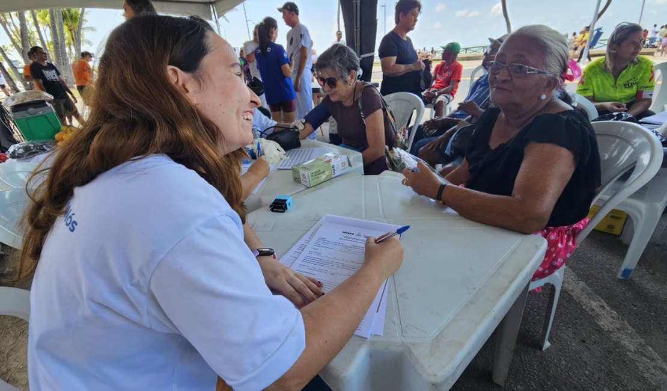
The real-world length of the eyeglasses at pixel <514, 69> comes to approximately 154 millimeters.
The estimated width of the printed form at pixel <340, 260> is 191 millimeters.
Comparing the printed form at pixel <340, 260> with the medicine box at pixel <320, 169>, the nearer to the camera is the printed form.
